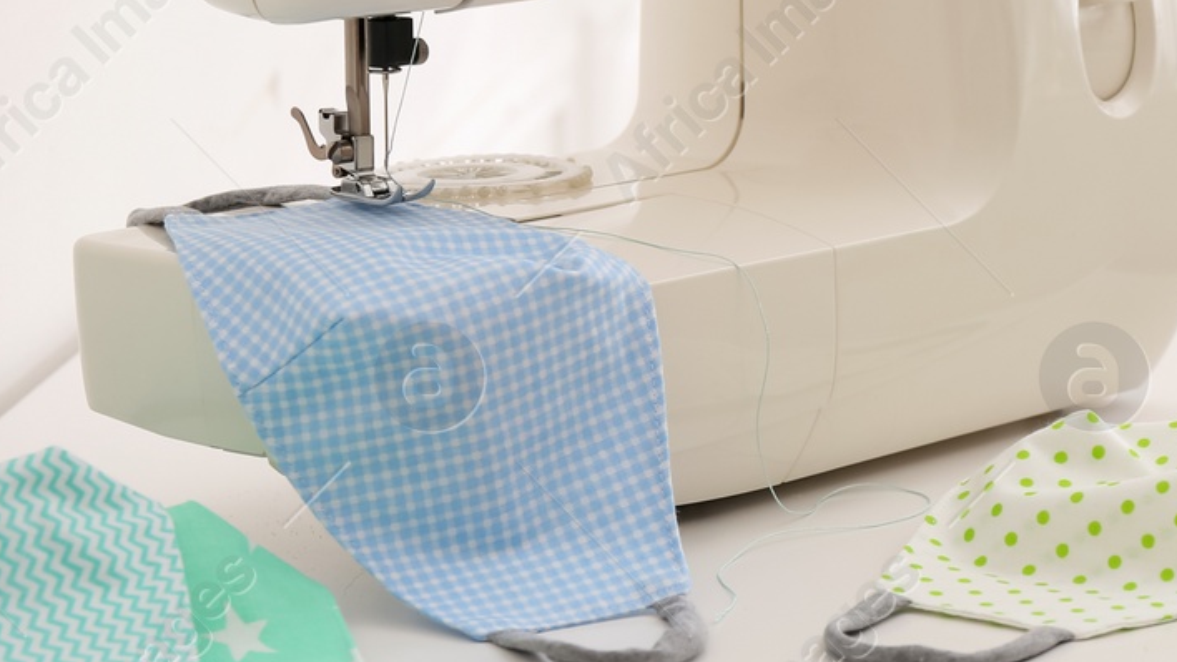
* **depth to the green polka dot face mask located at column 1121, row 529:** 90.6 centimeters
